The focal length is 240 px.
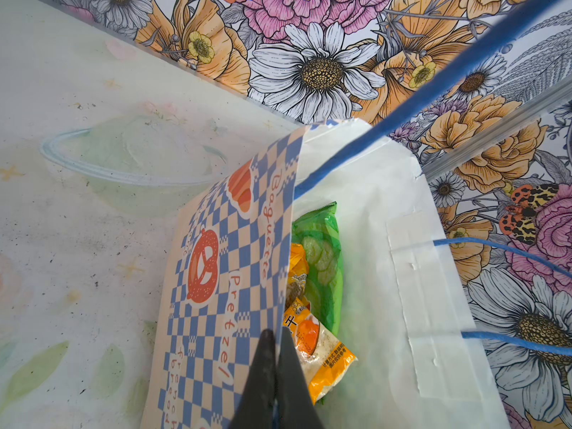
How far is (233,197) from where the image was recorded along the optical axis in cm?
15.0

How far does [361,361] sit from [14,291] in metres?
0.382

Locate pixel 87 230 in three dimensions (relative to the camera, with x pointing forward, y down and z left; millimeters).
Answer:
(308, 19, 264)

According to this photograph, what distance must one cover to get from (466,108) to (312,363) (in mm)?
796

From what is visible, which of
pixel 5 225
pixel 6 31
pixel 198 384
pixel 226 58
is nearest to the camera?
pixel 198 384

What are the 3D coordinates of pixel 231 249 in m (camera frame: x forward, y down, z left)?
(0.139, 0.019, 0.032)

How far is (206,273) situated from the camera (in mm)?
160

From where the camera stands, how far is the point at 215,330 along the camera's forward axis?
13.7 cm

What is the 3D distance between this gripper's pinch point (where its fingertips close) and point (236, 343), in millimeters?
30

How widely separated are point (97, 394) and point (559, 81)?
1.104m

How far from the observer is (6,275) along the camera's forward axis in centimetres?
25.2

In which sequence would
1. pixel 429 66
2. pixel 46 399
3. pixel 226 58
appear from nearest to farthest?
pixel 46 399
pixel 226 58
pixel 429 66

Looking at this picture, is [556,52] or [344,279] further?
[556,52]

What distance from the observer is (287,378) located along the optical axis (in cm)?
7.0

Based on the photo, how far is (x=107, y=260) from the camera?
306 millimetres

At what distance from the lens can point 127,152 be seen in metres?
0.380

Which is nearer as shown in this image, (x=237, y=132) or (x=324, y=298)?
(x=324, y=298)

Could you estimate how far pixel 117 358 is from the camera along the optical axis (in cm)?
27.5

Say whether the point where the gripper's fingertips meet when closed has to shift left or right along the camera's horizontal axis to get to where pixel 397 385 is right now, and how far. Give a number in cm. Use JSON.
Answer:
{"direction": "right", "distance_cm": 10.9}

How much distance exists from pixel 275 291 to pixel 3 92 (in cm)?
49.6

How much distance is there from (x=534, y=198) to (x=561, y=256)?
148mm

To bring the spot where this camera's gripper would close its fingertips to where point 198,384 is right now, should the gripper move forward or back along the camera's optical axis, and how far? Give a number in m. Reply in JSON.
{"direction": "forward", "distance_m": 0.048}

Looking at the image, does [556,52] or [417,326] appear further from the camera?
[556,52]

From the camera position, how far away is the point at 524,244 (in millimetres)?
665

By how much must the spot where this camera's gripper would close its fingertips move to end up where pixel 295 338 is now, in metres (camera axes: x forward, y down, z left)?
(0.140, 0.064, -0.014)

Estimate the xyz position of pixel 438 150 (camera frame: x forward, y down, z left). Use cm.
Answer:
(84.1, -20.6, -52.1)

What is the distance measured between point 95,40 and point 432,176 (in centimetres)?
103.6
